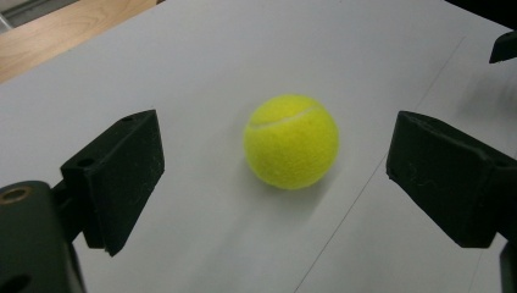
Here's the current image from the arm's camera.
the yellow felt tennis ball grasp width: 0.062 m
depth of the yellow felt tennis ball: 0.161 m
